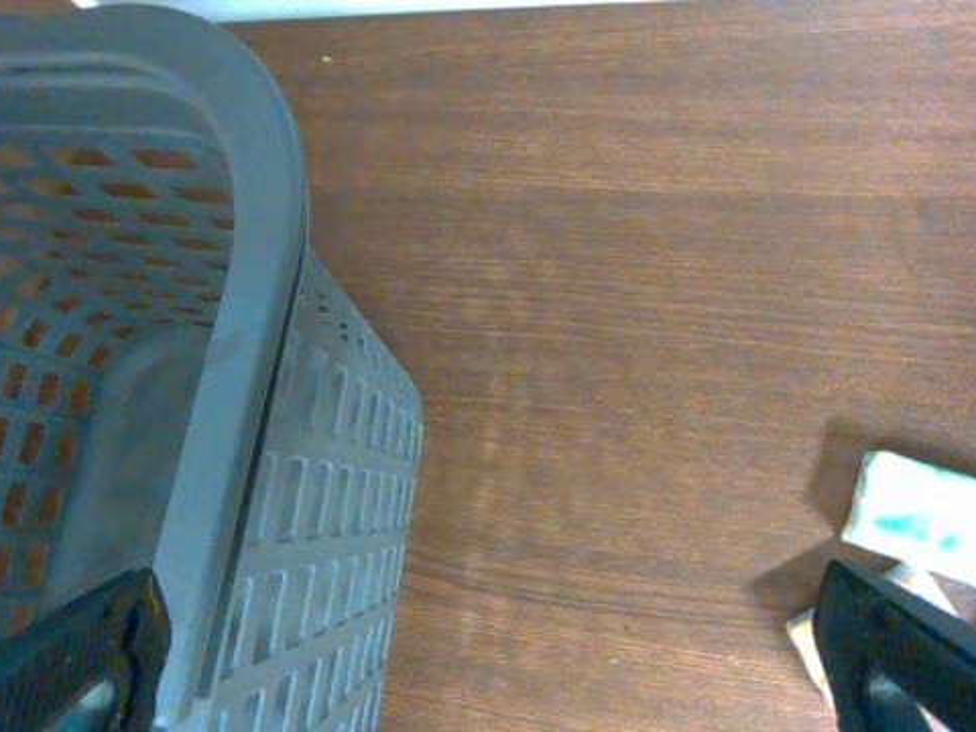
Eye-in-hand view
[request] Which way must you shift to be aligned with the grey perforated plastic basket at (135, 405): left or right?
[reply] left
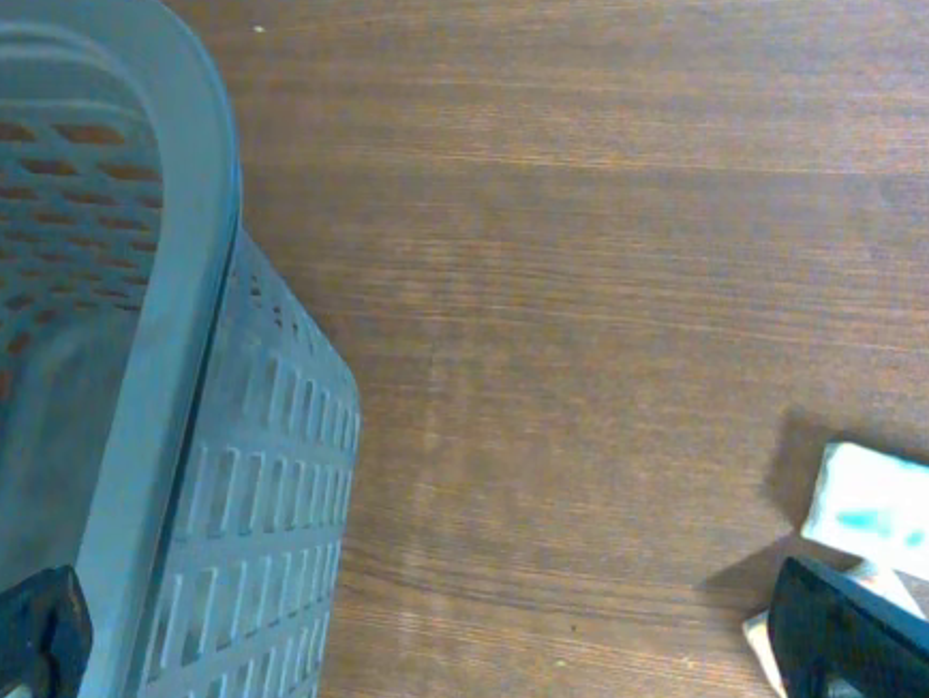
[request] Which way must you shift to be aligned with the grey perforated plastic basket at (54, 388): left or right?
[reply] left
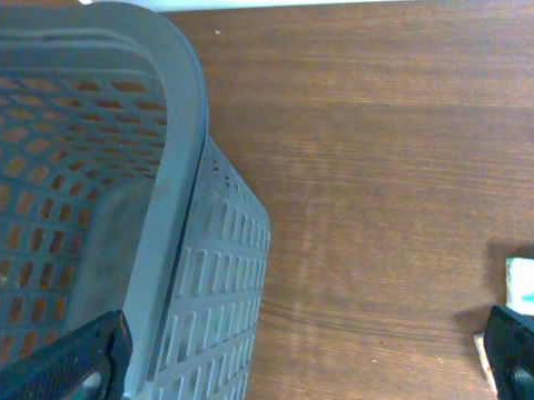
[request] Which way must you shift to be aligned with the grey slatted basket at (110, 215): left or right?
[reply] left
